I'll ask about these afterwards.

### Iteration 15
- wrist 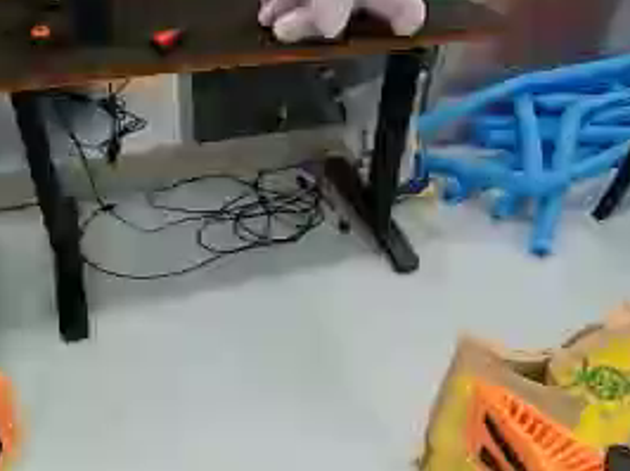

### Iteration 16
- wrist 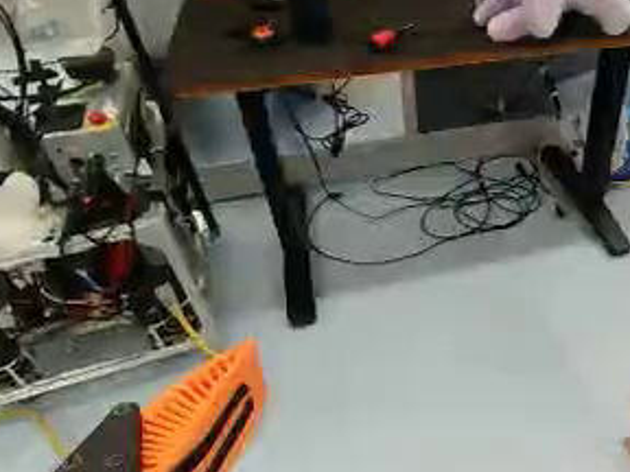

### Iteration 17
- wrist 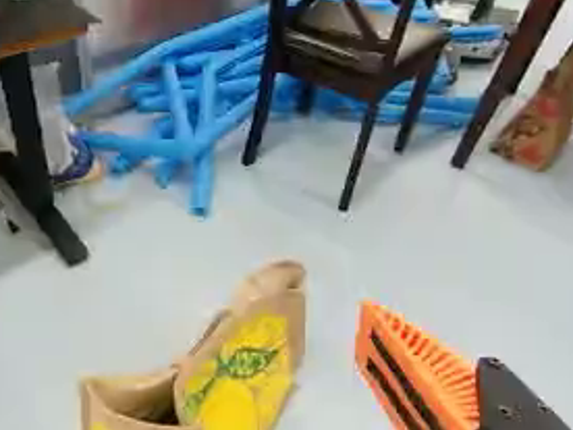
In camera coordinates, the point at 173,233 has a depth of 4.7 feet.
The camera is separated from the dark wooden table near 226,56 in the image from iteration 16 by 3.5 feet.
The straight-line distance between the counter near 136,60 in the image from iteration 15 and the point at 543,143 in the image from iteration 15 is 4.8 feet.
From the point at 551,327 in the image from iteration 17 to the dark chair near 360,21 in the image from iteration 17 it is 2.9 feet.
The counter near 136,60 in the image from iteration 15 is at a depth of 3.2 feet.
